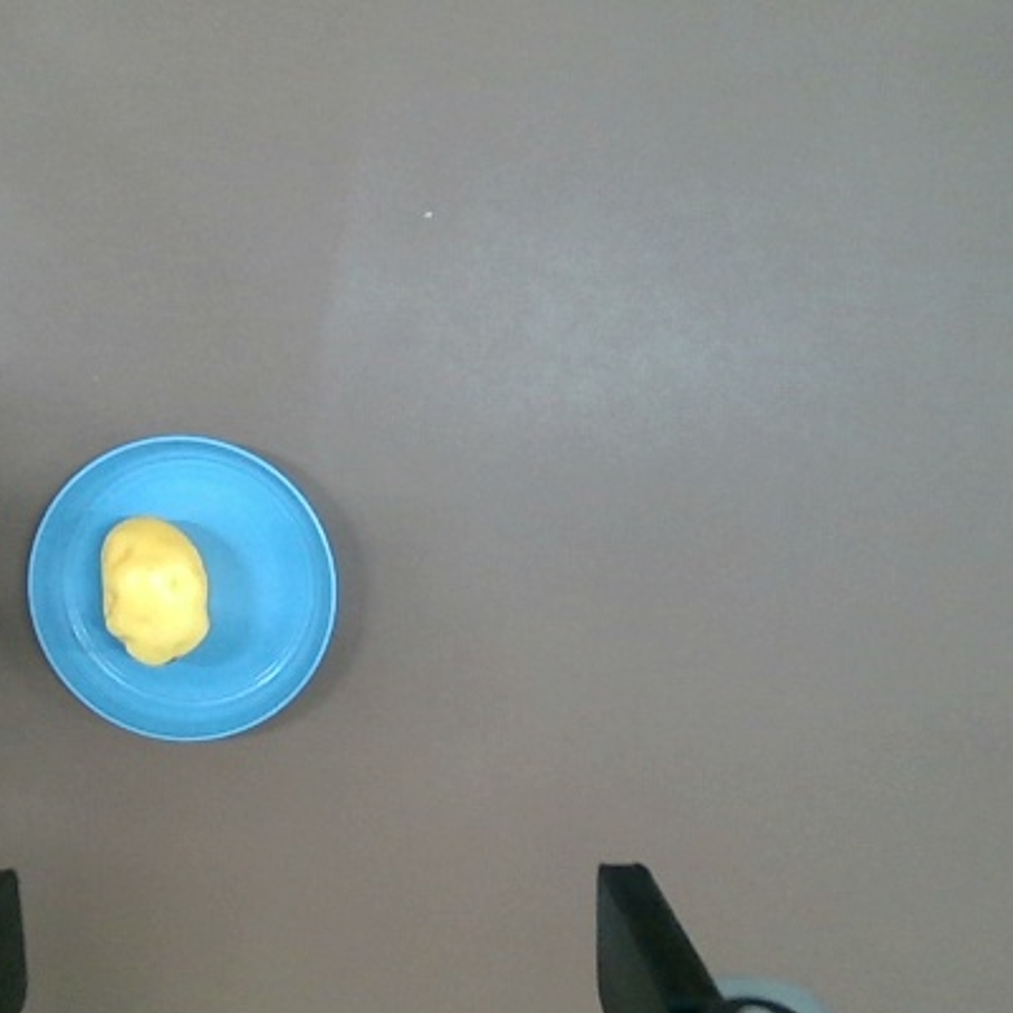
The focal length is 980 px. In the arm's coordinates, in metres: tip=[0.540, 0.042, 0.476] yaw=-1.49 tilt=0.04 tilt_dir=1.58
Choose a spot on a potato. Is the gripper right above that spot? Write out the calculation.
Potato: at (160, 592)
Spot straight below the gripper: (382, 539)
Error right in the picture ~ -0.132 m
Error up in the picture ~ -0.024 m
Picture right, in the arm's axes = (cos(yaw), sin(yaw)) = (cos(-1.49), sin(-1.49)) = (0.081, -0.997)
Picture up, in the arm's axes = (-sin(yaw), cos(yaw)) = (0.997, 0.081)
Move = error right * picture right + error up * picture up = -0.132 * (0.081, -0.997) + (-0.024) * (0.997, 0.081) = (-0.035, 0.130) m
Target = tip + move = (0.540, 0.042) + (-0.035, 0.130) = (0.505, 0.172) m
Length of the move = sqrt((-0.035)**2 + 0.130**2) = 0.135 m
Lined up (within 0.02 m)? 0.135 >= 0.02, so no
